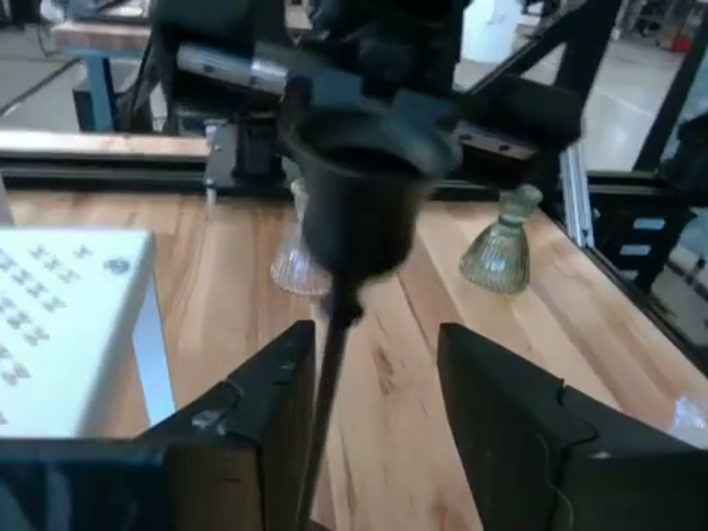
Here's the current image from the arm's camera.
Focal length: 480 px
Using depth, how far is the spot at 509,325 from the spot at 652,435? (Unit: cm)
37.6 cm
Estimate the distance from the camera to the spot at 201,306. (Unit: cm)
39.9 cm
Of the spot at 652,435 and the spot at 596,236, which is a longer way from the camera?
the spot at 596,236
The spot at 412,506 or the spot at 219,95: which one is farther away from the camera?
the spot at 412,506
